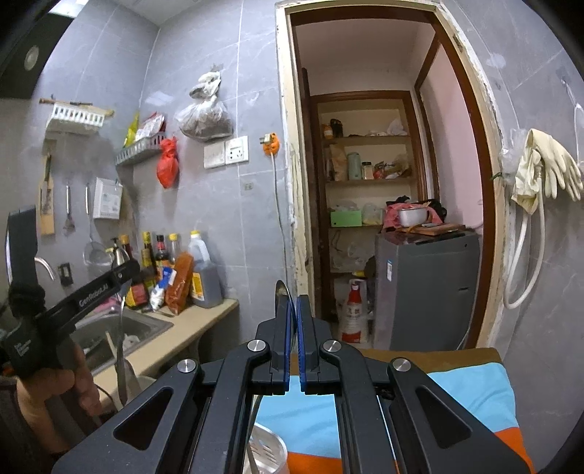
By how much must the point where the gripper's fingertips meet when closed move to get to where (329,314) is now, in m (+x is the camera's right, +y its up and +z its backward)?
(0.353, -0.605, -1.814)

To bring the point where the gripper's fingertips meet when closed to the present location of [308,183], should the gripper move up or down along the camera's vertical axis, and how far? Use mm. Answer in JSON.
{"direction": "up", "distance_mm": 229}

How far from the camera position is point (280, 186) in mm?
657

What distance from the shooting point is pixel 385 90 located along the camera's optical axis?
1.508 metres

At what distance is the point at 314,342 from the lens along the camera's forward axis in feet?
0.268

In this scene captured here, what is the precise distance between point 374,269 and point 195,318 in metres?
1.222

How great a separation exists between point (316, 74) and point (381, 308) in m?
2.019

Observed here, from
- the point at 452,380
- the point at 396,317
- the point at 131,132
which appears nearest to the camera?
the point at 452,380

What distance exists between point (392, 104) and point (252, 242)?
6.047ft

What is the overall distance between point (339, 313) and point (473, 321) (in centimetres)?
128.0

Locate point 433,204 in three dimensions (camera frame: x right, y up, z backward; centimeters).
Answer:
(105.7, 28.9, -138.7)

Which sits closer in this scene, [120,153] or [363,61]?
[120,153]

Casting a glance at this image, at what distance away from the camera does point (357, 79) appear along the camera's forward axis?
5.114ft

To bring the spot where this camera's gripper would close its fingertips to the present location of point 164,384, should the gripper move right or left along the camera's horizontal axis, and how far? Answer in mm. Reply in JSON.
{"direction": "left", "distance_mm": 41}

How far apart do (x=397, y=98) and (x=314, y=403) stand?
214.2 cm

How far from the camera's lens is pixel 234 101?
0.646 metres

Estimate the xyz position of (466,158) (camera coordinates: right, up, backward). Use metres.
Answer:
(0.970, 0.468, -0.879)

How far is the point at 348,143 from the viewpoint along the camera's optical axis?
1785 mm

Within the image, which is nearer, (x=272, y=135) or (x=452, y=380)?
(x=452, y=380)

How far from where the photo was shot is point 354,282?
5.403 ft

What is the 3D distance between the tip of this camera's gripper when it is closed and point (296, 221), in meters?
0.551

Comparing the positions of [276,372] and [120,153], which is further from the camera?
[120,153]

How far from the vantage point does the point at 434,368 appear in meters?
0.276

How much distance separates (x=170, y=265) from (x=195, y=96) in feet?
2.020

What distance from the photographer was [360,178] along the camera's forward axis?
1.770 m

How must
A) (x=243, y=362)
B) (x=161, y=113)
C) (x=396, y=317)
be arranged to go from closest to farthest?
(x=243, y=362), (x=161, y=113), (x=396, y=317)

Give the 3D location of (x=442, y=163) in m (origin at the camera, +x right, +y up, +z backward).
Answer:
(1.088, 0.570, -1.249)
